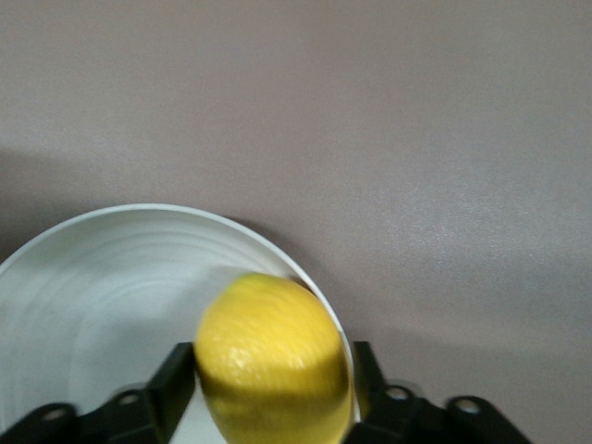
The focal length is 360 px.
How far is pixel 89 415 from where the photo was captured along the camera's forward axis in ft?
0.359

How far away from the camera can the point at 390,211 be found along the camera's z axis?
186 mm

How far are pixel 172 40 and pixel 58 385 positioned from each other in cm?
19.2

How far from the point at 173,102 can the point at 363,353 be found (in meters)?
0.159

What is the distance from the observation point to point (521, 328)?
183 millimetres

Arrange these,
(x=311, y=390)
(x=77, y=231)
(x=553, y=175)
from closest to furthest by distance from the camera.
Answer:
(x=311, y=390)
(x=77, y=231)
(x=553, y=175)

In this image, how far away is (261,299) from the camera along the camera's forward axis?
0.467 feet

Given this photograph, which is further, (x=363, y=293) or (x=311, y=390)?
(x=363, y=293)

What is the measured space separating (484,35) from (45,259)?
0.813 feet

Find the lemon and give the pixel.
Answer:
(274, 363)

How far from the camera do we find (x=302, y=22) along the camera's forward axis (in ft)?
0.631

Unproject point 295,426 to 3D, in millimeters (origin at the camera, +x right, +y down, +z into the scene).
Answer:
(-1, 75, 130)

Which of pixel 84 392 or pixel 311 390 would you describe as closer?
pixel 311 390

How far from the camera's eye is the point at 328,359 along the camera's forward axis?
0.450 feet

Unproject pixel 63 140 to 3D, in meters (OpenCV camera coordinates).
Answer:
(-0.129, -0.046, 0.195)

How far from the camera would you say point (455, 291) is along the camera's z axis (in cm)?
18.4

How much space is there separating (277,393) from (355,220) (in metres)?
0.093

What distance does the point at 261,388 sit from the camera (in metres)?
0.128
